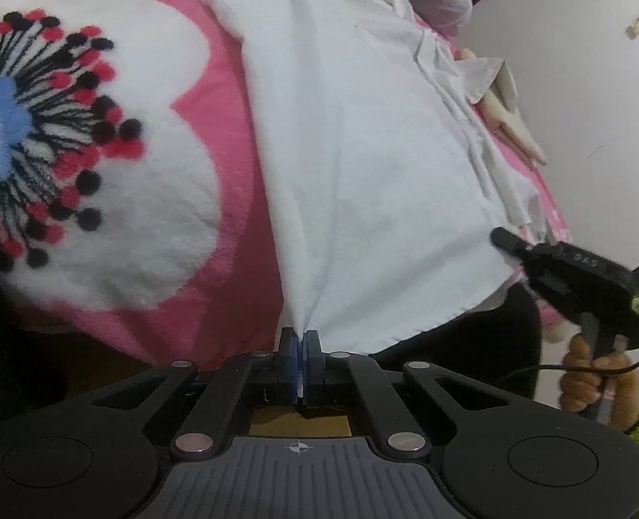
Check whether the distance from the camera to the surface at x=321, y=387 exceeds 40 mm. True or false?
True.
I want the depth gap: how far behind the surface at x=150, y=46 is the surface at x=370, y=232 (mm)?
67 mm.
Would you say the surface at x=162, y=415 lies more than 60 mm from where the camera is? True or false?
True.
Is the surface at x=179, y=295 farther from the camera than the surface at x=528, y=38, or is it the other way around?
The surface at x=528, y=38.
Depth to the surface at x=5, y=292, please. Answer in mm.
108 mm.
What is the Euclidean distance between the surface at x=162, y=415 and the surface at x=179, y=295 (mm)?
90 mm.
